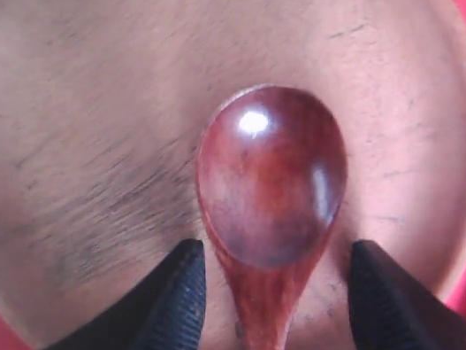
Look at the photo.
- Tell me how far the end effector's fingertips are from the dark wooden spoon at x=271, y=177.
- Around 1.1 inches.
